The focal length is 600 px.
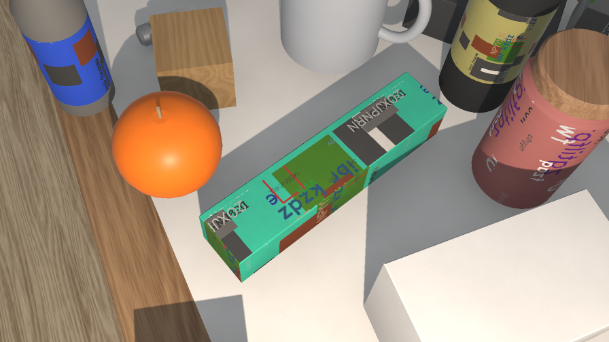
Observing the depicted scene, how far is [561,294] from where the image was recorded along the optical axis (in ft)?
1.130

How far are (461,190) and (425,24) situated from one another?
5.36 inches

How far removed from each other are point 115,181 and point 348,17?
21.9cm

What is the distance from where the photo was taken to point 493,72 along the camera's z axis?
46.5 centimetres

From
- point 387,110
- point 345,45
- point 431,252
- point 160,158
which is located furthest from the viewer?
point 345,45

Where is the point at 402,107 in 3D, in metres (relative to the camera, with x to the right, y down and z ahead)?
(0.076, -0.049, 0.464)

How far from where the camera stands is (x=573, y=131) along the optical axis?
1.209 feet

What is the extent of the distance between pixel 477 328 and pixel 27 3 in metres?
0.341

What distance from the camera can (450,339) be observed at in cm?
32.9

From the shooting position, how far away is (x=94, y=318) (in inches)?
46.51

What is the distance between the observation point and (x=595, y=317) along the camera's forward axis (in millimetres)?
339

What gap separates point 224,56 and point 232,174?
90 mm

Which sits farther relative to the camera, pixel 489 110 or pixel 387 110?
pixel 489 110

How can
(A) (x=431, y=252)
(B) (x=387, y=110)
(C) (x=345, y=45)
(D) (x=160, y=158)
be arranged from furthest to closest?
(C) (x=345, y=45) → (B) (x=387, y=110) → (D) (x=160, y=158) → (A) (x=431, y=252)

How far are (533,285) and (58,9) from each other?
0.344 meters

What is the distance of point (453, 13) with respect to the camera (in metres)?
0.517

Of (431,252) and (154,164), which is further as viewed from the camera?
(154,164)

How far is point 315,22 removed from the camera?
1.551 feet

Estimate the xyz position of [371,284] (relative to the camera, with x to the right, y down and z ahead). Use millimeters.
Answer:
(48, 82, 433)

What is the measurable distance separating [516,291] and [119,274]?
26.6cm

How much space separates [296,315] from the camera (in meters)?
0.420

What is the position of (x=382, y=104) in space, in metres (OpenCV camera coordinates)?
(0.060, -0.051, 0.464)

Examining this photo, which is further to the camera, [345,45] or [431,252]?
[345,45]
